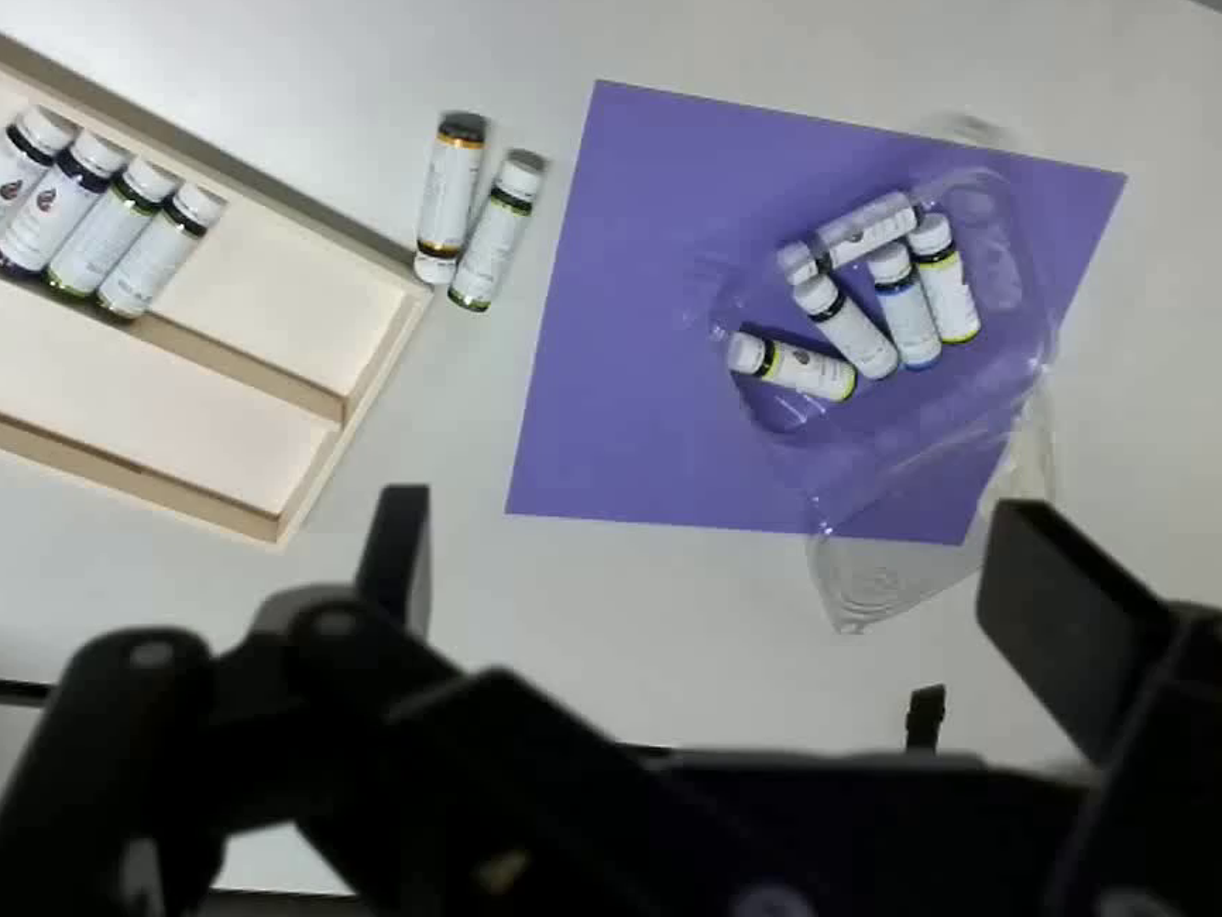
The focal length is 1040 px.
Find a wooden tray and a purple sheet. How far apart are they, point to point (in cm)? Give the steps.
Wooden tray: at (196, 407), depth ~ 55.9 cm
Purple sheet: at (711, 178), depth ~ 55.9 cm
Offset in the image plane ~ 30.4 cm
Depth offset = 55.9 - 55.9 = 0.0 cm
Distance = sqrt(offset in the image plane**2 + depth offset**2) = sqrt(30.4**2 + 0.0**2) = 30.4 cm
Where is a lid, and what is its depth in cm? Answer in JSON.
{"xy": [930, 234], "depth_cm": 57.6}
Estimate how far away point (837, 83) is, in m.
0.55
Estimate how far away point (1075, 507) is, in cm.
72.5
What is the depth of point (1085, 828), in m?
0.08
